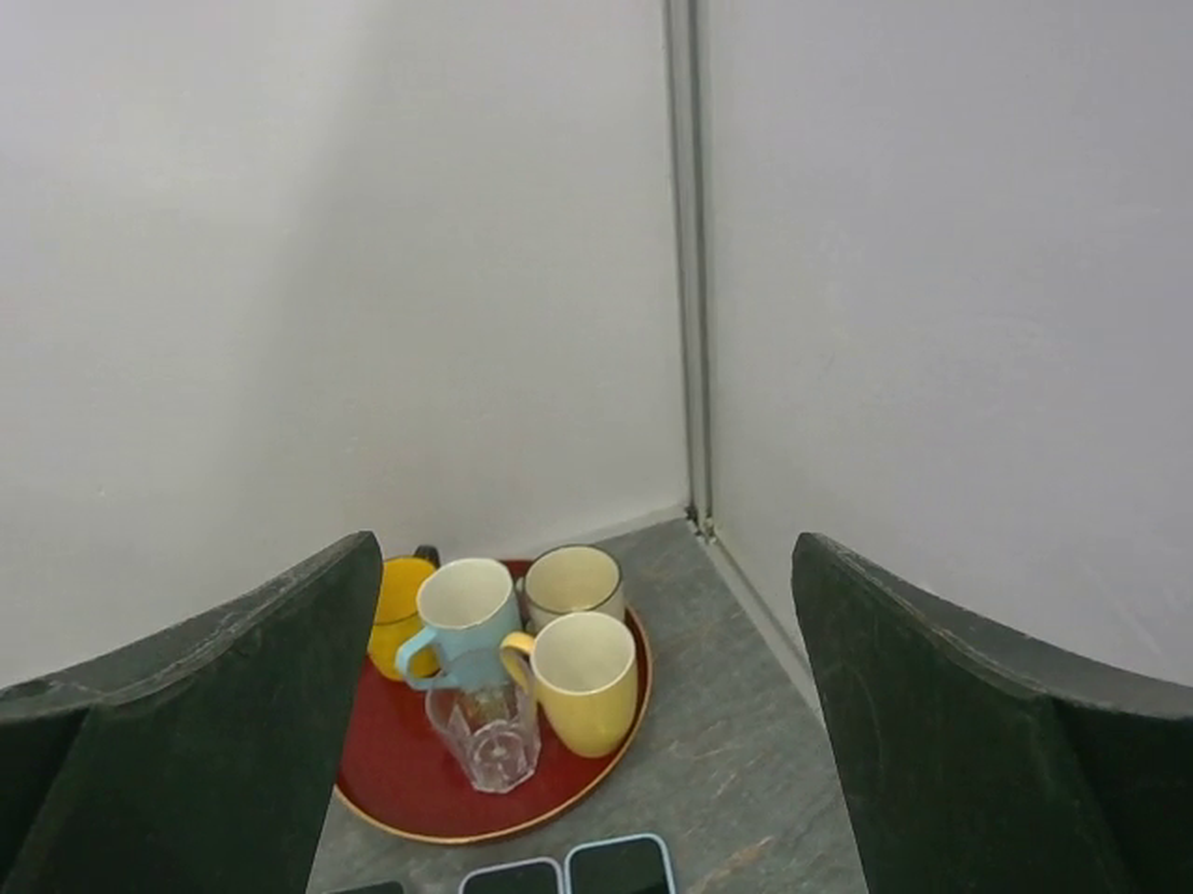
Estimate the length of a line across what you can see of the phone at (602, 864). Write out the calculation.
Physical span: about 7.6 cm
Opposite edges: (565, 864), (670, 864)
Apparent span = 670 - 565 = 105 px
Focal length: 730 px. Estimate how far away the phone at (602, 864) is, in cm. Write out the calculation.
Depth = focal length * physical span / apparent span = 730 * 7.6 / 105 = 52.8 cm
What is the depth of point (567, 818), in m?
0.563
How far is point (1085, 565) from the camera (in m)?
0.361
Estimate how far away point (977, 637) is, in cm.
9.0
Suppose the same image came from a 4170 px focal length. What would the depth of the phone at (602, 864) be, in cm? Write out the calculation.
Depth = focal length * physical span / apparent span = 4170 * 7.6 / 105 = 301.8 cm
